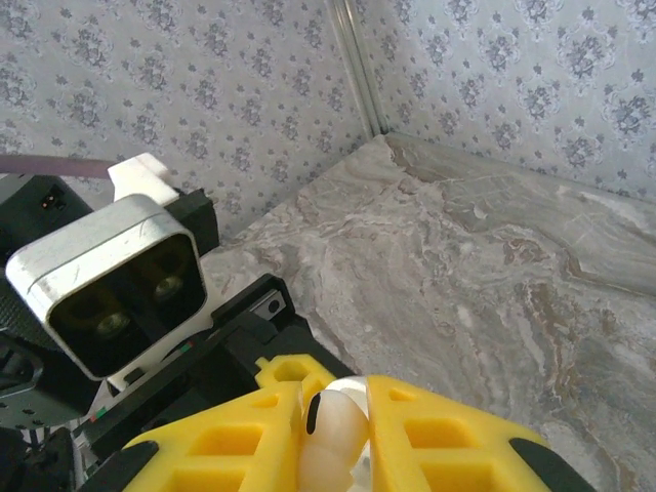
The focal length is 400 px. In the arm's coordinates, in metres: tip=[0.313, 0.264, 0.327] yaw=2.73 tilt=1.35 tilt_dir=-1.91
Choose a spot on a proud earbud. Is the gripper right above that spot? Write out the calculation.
Proud earbud: at (335, 425)
Where the gripper would land: (333, 398)
Error right in the image ≈ 0.000 m
Error up in the image ≈ -0.009 m
Image right, in the arm's axes = (cos(yaw), sin(yaw)) = (cos(2.73), sin(2.73)) = (-0.916, 0.400)
Image up, in the arm's axes = (-sin(yaw), cos(yaw)) = (-0.400, -0.916)
Move = error right × image right + error up × image up = 0.000 × (-0.916, 0.400) + (-0.009) × (-0.400, -0.916) = (0.004, 0.008) m
Goal = tip + move = (0.313, 0.264) + (0.004, 0.008) = (0.317, 0.272) m
Distance to move = √(0.004² + 0.008²) = 0.009 m
Lined up (within 0.02 m)? 0.009 < 0.02, so yes
